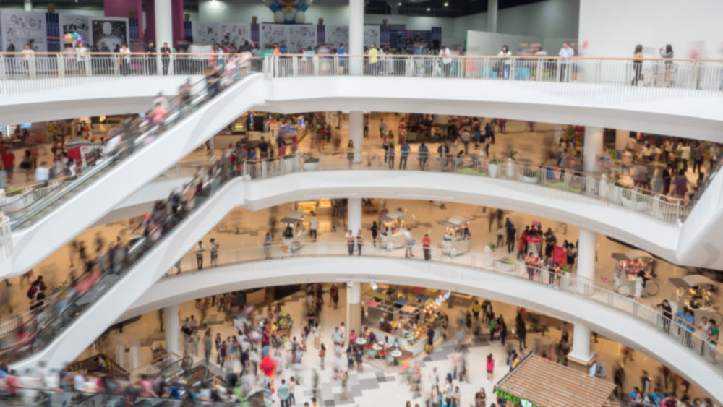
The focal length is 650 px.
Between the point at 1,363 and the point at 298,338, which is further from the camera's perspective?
the point at 298,338

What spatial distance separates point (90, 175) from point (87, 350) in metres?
10.5

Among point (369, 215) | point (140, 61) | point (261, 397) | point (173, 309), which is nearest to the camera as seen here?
point (261, 397)

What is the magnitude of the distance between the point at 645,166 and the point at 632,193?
9.90 ft

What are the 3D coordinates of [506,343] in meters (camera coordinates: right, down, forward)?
(5.63, 5.44, 25.41)

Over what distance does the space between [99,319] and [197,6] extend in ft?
87.8

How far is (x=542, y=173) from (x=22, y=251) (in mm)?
15655

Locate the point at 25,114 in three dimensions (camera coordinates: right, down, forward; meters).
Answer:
(-9.51, -2.52, 18.53)

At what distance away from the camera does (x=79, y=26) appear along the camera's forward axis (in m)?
24.0

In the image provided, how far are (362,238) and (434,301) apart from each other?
13.3 feet

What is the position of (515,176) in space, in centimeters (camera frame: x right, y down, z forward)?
(539, -96, 2286)

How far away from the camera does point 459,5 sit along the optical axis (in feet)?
131

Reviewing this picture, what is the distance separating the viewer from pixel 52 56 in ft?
60.4

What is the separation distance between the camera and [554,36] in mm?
33438

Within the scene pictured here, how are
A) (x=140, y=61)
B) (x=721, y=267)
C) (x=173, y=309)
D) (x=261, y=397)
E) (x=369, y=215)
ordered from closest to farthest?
(x=261, y=397) < (x=721, y=267) < (x=140, y=61) < (x=173, y=309) < (x=369, y=215)

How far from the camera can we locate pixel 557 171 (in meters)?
21.6

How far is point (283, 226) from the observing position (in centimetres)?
2805

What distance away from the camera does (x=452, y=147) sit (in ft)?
95.6

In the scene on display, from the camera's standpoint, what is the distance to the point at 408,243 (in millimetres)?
24578

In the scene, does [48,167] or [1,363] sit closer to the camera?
[1,363]

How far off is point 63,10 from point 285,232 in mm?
22387

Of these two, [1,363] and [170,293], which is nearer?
[1,363]

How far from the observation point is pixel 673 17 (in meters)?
20.0
